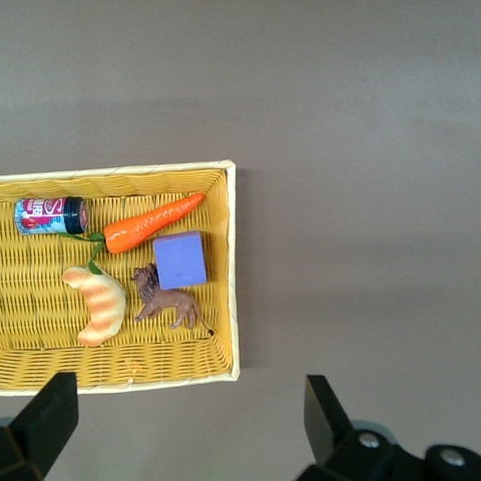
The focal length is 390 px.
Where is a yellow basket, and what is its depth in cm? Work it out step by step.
Location: (10, 320)
Edge pixels: (70, 172), (86, 392)
Apparent size = √((86 − 70)² + (392 − 172)²) = 221 px
True size ≈ 29.0 cm
Distance = focal length × true size / apparent size = 390 × 29.0 / 221 = 51.2 cm
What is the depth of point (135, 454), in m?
0.61
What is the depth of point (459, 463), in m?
0.09
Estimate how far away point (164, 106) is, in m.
0.51
